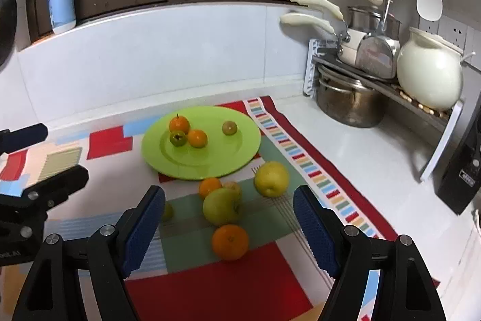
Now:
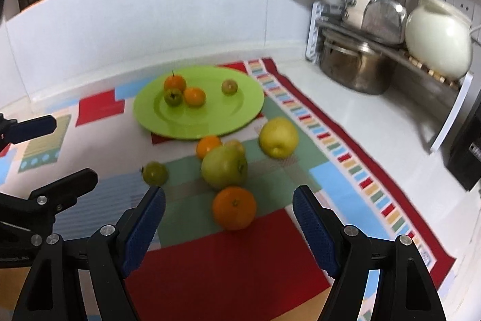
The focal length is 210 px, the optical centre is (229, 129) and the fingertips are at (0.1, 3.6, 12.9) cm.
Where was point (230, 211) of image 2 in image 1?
[226, 245]
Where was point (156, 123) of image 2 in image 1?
[162, 162]
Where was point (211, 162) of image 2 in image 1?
[211, 203]
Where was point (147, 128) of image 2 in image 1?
[153, 168]
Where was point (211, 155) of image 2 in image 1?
[211, 196]
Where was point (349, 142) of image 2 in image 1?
[338, 179]
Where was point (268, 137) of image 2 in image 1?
[262, 179]
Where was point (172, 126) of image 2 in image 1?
[176, 166]
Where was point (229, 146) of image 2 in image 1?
[227, 188]
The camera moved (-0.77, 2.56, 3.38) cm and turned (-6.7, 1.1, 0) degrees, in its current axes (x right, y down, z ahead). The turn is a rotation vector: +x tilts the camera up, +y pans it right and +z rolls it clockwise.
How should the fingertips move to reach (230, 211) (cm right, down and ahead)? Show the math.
Match in image 1: (226, 245)
Lens distortion: too large to triangulate
Depth ≈ 17.4 cm
Right of the camera ≈ 0.1 cm
Down from the camera ≈ 7.1 cm
From the fingertips = (right, down, depth) − fingertips = (0.1, 7.1, 17.4) − (0.1, 3.6, 12.9) = (0.0, 3.5, 4.5) cm
Between the fingers? no
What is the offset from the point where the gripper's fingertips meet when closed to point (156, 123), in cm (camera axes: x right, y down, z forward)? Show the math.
Match in image 1: (162, 162)
Lens distortion: too large to triangulate
Depth ≈ 29.9 cm
Right of the camera ≈ -10.8 cm
Down from the camera ≈ -1.0 cm
From the fingertips = (right, down, depth) − fingertips = (-10.8, -1.0, 29.9) − (0.1, 3.6, 12.9) = (-10.9, -4.6, 17.0) cm
Between the fingers? no
